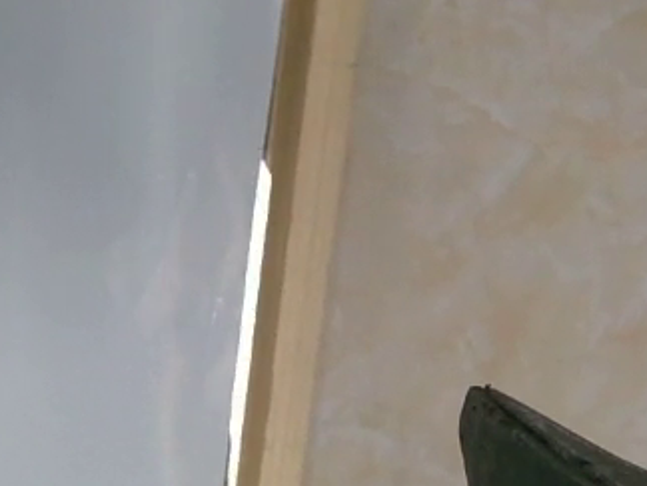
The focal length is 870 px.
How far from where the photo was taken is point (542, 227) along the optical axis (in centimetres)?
32.3

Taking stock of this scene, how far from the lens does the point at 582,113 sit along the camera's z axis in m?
0.320

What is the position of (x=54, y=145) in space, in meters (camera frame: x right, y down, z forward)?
(-0.080, -0.029, 0.251)

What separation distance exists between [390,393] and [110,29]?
0.516ft

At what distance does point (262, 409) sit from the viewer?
284mm

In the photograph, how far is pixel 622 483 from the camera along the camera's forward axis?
10.2 centimetres

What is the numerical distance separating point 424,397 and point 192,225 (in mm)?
109

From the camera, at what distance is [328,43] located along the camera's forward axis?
0.258m

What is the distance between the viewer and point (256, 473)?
28.7 cm

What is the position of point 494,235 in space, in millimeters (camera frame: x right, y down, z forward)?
(59, -2, 316)

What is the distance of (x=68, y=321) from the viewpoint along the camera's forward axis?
263 millimetres

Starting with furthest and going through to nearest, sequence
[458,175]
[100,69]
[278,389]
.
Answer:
[458,175] > [278,389] > [100,69]

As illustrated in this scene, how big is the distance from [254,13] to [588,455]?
0.627ft

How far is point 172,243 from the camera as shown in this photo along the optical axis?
10.67 inches

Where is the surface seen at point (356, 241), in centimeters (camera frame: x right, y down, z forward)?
(1.0, 0.0, 29.6)

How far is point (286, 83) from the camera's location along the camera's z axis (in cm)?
26.7

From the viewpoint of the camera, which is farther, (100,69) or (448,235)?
(448,235)

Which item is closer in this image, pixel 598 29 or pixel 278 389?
pixel 278 389

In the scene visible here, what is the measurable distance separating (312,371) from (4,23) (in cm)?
14.2

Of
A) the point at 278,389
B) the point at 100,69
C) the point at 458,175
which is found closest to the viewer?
the point at 100,69

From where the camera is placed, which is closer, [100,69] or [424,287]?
[100,69]

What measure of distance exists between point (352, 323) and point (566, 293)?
0.283ft

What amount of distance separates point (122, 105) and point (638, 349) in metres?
0.222
